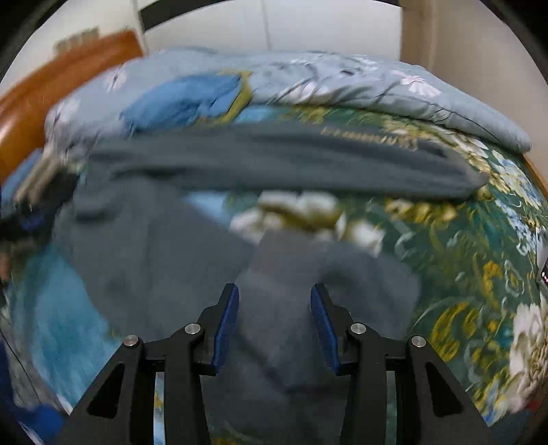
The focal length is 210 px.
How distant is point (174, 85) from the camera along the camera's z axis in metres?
0.398

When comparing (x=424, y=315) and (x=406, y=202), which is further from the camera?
(x=406, y=202)

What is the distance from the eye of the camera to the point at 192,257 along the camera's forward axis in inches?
6.93

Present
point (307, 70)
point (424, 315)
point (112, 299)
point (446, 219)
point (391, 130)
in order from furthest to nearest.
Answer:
point (307, 70)
point (391, 130)
point (446, 219)
point (112, 299)
point (424, 315)

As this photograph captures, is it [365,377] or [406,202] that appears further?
[406,202]

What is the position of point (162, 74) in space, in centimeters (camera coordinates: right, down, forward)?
(-58.3, -85.3, 74.7)

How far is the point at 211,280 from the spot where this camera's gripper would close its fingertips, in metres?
0.060

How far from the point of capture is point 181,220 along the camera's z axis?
0.201m

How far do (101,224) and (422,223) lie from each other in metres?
0.393

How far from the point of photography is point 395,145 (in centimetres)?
23.8

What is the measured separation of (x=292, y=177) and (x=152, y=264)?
0.178 m

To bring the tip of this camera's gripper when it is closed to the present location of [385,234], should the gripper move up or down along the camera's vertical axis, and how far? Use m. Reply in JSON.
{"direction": "up", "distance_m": 0.037}

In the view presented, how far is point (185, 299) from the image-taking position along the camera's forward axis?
155mm

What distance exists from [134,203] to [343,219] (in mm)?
247

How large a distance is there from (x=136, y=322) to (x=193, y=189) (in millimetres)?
174

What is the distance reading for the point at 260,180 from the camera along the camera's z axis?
24.1cm

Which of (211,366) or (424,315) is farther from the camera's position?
(424,315)

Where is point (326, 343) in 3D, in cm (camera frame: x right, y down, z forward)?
(2.2, 4.4, 7.7)

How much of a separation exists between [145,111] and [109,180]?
20.5 centimetres

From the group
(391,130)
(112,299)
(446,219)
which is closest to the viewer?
(112,299)

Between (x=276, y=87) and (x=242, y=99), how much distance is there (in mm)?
85

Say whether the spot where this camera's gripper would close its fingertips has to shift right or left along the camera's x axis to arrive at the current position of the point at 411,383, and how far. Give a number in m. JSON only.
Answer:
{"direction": "right", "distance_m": 0.045}

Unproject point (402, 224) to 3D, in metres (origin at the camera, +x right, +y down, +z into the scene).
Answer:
(0.135, -0.012, 0.191)

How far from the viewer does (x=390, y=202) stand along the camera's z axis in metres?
0.209

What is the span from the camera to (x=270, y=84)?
40.7 centimetres

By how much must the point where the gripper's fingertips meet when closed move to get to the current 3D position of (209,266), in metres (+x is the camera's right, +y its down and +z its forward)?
(-0.054, -0.011, 0.040)

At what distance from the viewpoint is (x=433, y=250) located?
16.6cm
